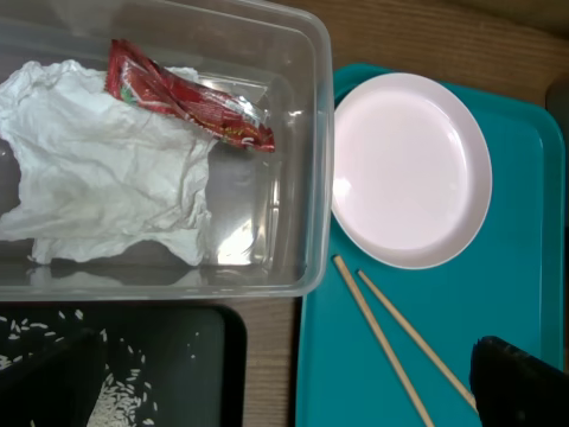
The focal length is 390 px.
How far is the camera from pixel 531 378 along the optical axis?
2.84 inches

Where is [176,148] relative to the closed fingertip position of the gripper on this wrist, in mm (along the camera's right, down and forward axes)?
(-82, -82, 195)

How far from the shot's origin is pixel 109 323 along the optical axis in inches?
11.69

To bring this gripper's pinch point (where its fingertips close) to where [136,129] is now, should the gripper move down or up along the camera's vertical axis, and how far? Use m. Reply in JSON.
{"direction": "up", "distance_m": 0.096}

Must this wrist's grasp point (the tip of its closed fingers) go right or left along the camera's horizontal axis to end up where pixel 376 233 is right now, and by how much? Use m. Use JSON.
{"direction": "right", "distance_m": 0.088}

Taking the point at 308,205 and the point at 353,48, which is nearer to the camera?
the point at 308,205

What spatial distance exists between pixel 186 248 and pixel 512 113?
1.251ft

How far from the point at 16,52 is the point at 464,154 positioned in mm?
407

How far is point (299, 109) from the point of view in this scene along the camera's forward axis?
0.346 meters

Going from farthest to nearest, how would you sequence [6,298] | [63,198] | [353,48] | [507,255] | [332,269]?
[507,255] > [353,48] > [332,269] > [63,198] > [6,298]

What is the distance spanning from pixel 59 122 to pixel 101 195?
0.181ft

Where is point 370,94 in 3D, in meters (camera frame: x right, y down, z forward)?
(0.083, -0.115, 0.369)

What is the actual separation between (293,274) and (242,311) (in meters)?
0.054

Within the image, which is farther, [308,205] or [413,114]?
[413,114]

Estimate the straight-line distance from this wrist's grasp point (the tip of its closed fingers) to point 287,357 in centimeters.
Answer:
25.9

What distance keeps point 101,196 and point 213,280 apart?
105 millimetres

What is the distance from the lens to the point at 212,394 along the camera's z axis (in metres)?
0.314

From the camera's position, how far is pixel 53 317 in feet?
0.937

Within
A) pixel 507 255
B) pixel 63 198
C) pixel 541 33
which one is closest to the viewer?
pixel 63 198

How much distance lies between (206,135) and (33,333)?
0.194m

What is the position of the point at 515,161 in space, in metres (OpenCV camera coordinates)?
(0.260, -0.058, 0.427)

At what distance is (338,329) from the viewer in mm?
351

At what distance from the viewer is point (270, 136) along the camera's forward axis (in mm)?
305

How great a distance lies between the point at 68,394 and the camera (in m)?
0.081

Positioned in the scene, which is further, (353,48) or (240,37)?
(353,48)

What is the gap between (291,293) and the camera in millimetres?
238

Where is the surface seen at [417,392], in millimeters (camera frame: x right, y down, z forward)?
(129, 173, 368)
